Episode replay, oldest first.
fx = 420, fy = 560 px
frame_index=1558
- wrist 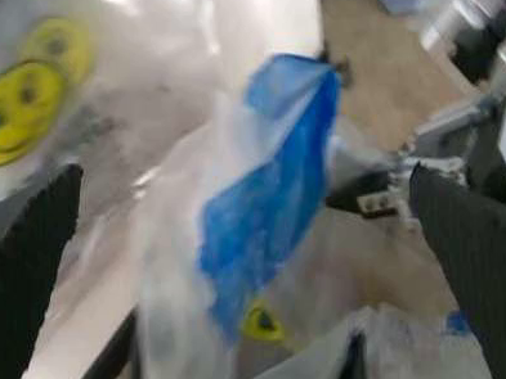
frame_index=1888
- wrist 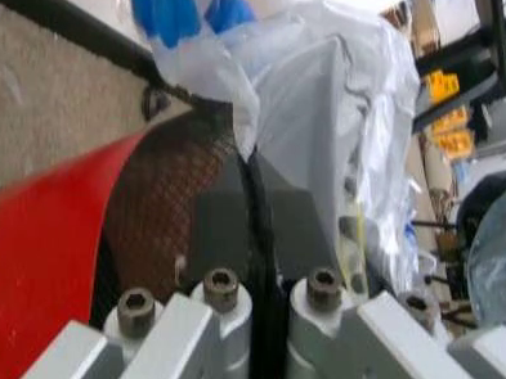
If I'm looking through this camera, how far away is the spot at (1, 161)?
442 millimetres
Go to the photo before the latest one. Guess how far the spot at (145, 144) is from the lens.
438 millimetres
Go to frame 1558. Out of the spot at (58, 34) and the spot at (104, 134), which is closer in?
The spot at (58, 34)
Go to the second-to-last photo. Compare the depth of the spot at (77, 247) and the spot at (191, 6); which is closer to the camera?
The spot at (191, 6)
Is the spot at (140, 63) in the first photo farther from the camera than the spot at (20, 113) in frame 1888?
Nope
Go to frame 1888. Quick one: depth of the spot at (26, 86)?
487 millimetres
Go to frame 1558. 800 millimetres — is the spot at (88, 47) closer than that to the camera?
Yep
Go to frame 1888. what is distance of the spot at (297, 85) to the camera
177 millimetres
